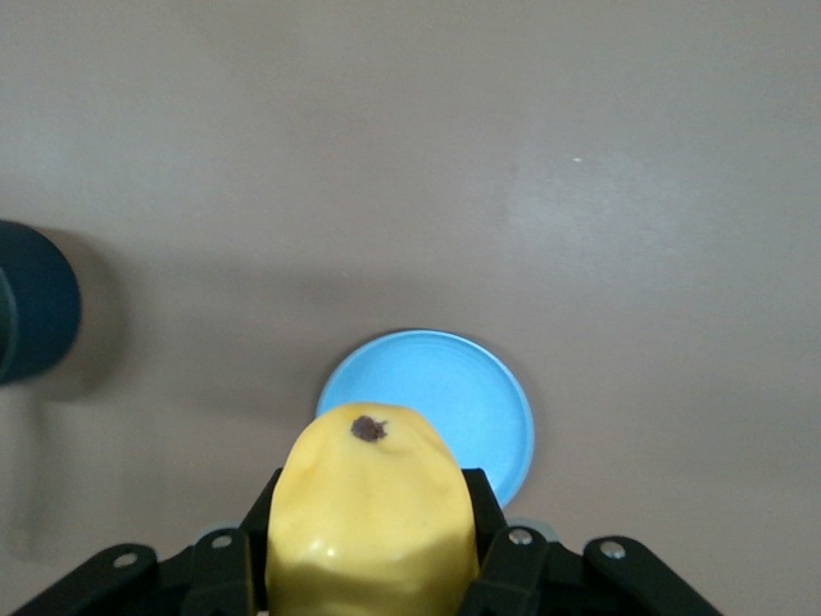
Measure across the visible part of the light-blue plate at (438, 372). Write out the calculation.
Real span ≈ 18.2 cm
Edge pixels: (350, 356), (533, 446)
Apparent span = √((533 - 350)² + (446 - 356)²) = 204 px
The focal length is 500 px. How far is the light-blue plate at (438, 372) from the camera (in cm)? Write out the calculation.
Distance = focal length × real span / apparent span = 500 × 18.2 / 204 = 44.6 cm
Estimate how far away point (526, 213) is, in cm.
44.1
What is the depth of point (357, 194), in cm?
45.0
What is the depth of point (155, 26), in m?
0.445
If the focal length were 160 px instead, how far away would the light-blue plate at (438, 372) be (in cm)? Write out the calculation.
Distance = focal length × real span / apparent span = 160 × 18.2 / 204 = 14.3 cm
